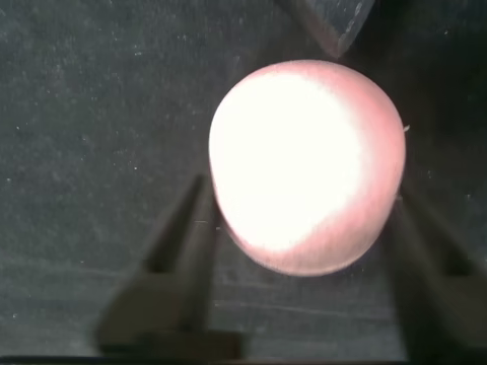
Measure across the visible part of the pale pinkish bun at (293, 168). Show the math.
Physical size ~ 5.8 cm
Edges: (211, 168), (402, 168)
Size in pixels = 402 - 211 = 191 px
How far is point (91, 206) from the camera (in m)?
0.159
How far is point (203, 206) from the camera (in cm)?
10.6
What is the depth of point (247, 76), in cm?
10.4
